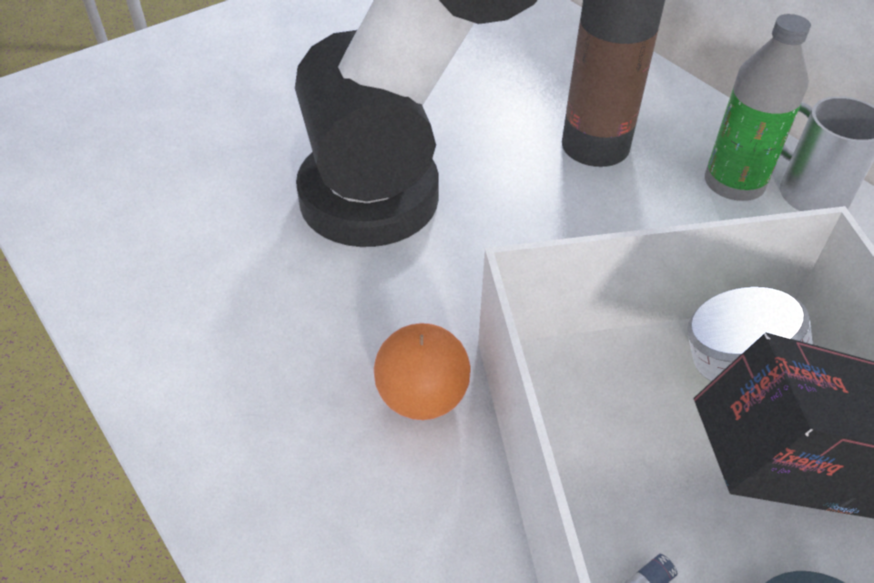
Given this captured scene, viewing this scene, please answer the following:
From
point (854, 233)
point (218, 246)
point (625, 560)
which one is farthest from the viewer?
point (218, 246)

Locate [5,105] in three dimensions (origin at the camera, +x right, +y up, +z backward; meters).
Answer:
(-0.501, 0.216, -0.947)

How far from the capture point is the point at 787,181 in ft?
2.758

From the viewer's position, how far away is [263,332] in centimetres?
73.0

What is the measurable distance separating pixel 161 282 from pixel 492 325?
33.1cm

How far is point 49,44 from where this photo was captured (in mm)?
2307

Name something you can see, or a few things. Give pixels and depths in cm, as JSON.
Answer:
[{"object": "can", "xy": [742, 325], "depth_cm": 59.7}]

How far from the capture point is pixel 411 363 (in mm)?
623

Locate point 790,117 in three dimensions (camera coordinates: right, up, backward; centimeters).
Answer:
(33.5, 16.4, -77.4)

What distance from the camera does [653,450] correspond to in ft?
2.131

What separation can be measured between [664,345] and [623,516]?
0.171 meters

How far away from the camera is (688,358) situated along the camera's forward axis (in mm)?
710

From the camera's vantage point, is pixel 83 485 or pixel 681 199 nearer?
pixel 681 199

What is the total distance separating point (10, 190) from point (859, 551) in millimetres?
847

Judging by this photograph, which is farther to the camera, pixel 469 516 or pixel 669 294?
pixel 669 294

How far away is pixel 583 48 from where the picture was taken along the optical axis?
79.7 centimetres

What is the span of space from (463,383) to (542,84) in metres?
0.480

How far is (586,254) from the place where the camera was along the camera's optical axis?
0.650 m
